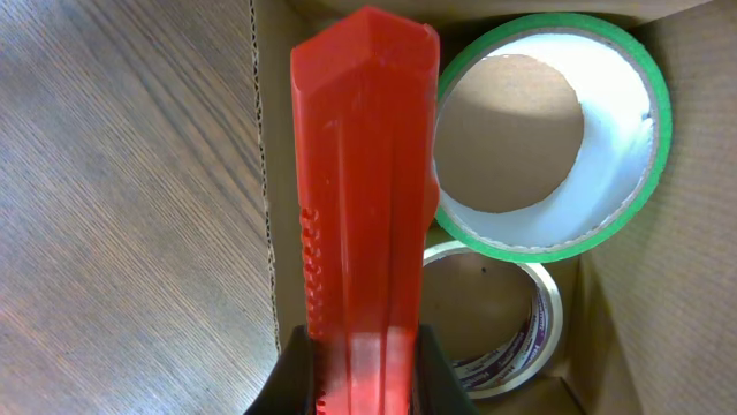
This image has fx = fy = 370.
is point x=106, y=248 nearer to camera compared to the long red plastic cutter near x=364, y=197 No.
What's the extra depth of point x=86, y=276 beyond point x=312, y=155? ~15.5cm.
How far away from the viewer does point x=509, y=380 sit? ~19.4cm.
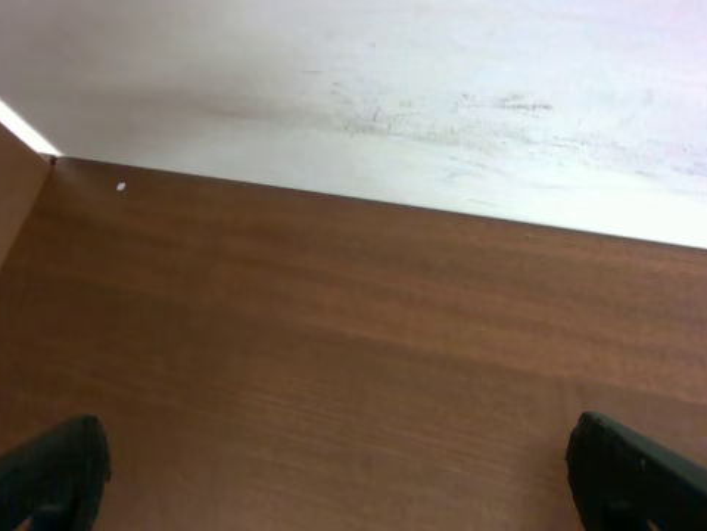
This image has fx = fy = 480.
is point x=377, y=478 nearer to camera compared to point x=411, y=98 No.
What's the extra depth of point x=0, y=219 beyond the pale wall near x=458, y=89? ~19.1cm.
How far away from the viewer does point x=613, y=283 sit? ~46.8cm.
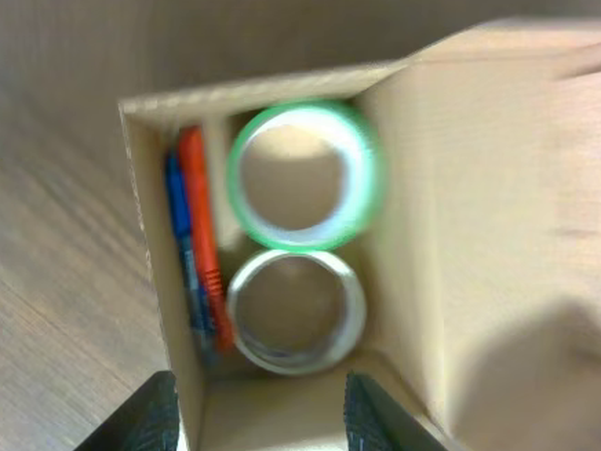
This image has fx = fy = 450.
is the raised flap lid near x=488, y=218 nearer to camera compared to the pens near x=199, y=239 Yes.
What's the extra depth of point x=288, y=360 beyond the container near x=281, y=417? ~5.9cm.
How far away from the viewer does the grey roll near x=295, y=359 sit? ~33.2cm.
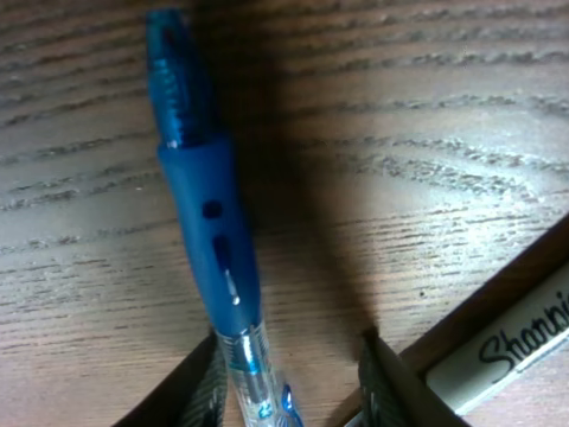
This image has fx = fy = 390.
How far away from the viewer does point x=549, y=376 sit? ~10.2cm.
